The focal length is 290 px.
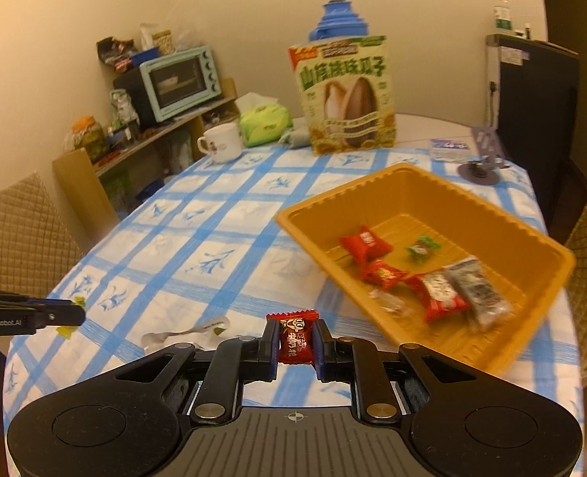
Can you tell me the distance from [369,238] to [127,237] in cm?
45.1

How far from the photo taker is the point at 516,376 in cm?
18.8

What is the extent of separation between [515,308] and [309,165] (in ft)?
1.52

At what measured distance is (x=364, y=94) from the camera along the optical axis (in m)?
0.54

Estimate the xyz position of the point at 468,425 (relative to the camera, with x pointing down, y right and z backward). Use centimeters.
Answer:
(3.9, 3.7, -4.4)

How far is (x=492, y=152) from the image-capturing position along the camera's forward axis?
0.42m

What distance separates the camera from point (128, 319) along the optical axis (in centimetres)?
33.5

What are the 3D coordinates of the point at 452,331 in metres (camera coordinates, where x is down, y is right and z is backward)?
(0.088, 0.154, -0.244)

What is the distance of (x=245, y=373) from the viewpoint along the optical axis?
8.3 centimetres

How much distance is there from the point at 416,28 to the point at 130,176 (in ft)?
4.90

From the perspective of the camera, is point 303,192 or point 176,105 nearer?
point 303,192

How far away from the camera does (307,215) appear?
1.133ft

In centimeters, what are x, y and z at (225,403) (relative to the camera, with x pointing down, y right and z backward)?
(3.7, -1.5, -5.7)

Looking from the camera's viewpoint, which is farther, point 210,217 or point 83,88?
point 83,88

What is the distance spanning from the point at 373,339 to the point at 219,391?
226 millimetres

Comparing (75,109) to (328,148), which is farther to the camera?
(75,109)

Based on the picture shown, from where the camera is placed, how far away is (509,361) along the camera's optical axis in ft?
0.49

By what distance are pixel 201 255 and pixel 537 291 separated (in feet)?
1.43

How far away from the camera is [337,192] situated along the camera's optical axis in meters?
0.36

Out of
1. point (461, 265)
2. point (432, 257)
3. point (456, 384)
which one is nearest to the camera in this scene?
point (456, 384)

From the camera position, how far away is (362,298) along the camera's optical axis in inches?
8.69

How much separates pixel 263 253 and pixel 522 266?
32.6 centimetres

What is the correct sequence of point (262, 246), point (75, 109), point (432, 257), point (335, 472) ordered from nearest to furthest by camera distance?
point (335, 472)
point (432, 257)
point (262, 246)
point (75, 109)
